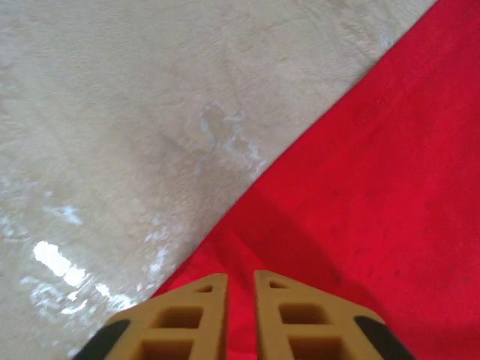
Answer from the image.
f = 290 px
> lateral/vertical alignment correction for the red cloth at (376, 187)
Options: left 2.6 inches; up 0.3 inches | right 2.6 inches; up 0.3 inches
right 2.6 inches; up 0.3 inches
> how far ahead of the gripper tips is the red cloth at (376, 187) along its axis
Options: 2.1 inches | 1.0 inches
2.1 inches
